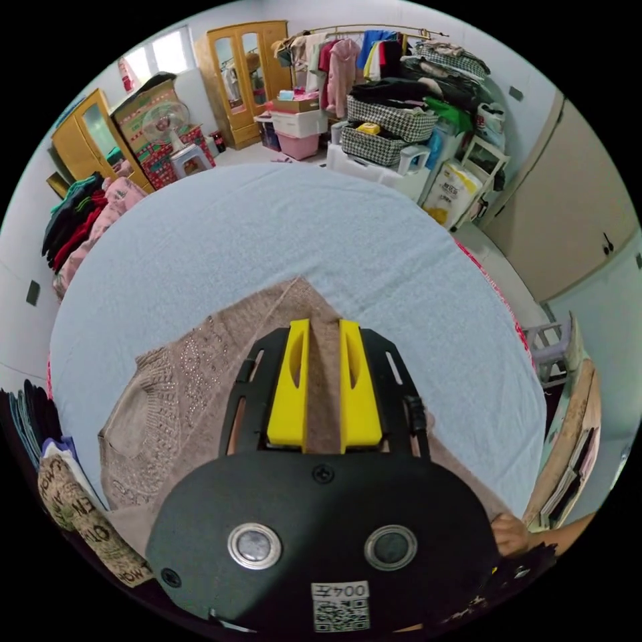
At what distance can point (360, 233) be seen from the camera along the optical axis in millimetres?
180

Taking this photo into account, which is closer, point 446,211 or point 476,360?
point 476,360

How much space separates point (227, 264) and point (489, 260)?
1.813 metres

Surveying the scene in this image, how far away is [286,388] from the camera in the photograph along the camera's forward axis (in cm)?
7.9

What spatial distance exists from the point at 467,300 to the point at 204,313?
25.4 centimetres

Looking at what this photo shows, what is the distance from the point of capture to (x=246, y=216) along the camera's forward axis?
0.189 metres

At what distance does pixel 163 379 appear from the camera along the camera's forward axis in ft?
0.420

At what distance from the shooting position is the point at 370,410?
7.1 centimetres

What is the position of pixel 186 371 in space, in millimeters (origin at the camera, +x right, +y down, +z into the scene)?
(-117, 37, 132)

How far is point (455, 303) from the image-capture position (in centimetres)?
16.0

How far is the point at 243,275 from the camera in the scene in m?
0.159

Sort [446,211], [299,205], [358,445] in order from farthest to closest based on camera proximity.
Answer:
[446,211], [299,205], [358,445]

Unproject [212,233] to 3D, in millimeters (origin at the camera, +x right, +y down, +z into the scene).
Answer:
(-131, -110, 182)

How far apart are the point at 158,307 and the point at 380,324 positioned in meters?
0.223

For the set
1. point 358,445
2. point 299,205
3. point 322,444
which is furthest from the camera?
point 299,205

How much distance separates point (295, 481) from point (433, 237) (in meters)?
0.246

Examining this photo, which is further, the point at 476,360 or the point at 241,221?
the point at 241,221

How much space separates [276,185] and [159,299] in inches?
8.01

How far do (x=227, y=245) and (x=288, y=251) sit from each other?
0.071 metres

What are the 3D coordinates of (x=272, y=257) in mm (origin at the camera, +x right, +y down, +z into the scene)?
(-49, -65, 166)

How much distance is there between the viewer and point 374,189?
0.206 metres

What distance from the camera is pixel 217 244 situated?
0.176 meters

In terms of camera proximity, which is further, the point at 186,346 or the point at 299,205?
the point at 299,205
